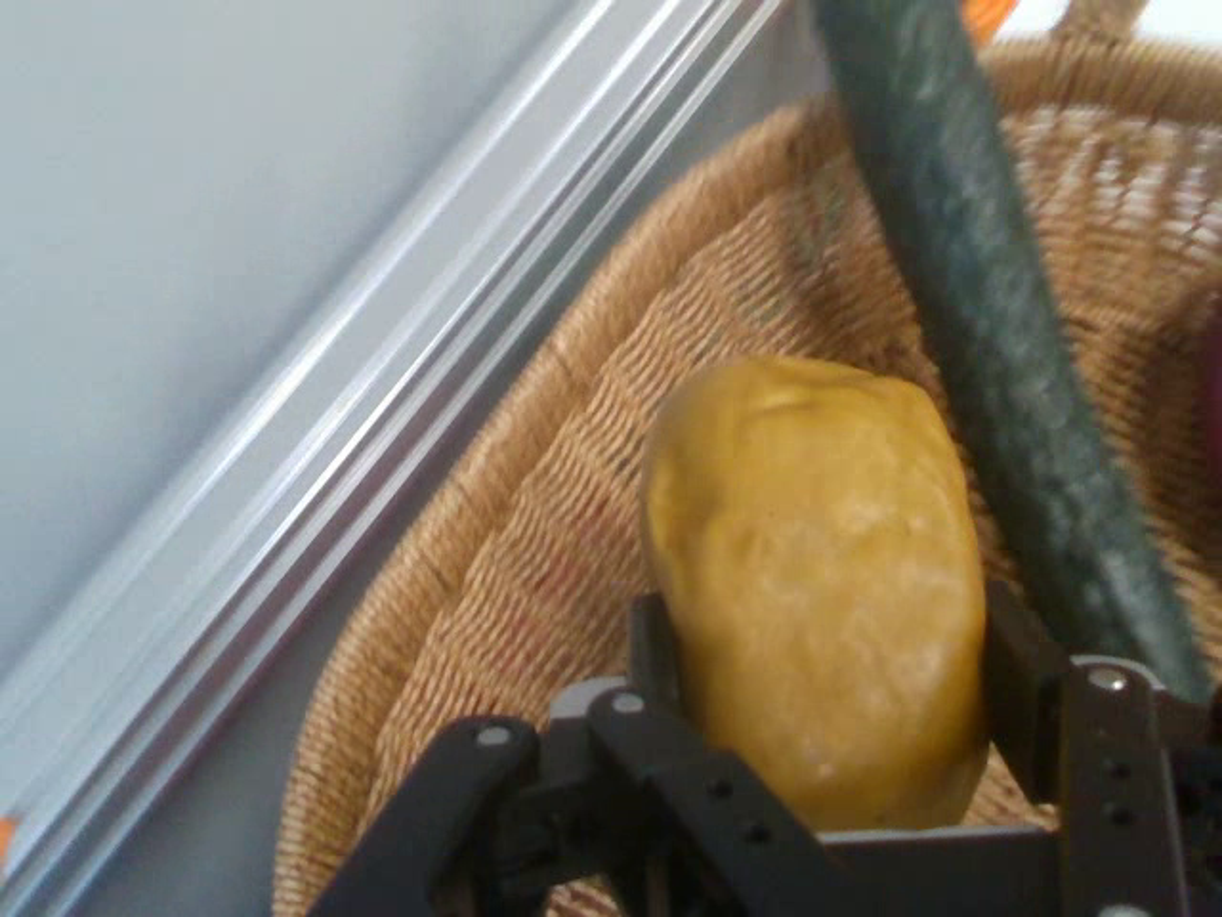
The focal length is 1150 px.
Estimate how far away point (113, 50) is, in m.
0.399
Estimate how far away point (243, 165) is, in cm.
44.7
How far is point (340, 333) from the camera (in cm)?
47.8
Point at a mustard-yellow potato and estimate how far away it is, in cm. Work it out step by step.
Location: (812, 553)
Opposite edges: (667, 603), (981, 584)
Size in pixels = sqrt((981 - 667)^2 + (603 - 584)^2) = 315 px
True size: about 4.4 cm
Depth = focal length * true size / size in pixels = 1150 * 4.4 / 315 = 16.1 cm
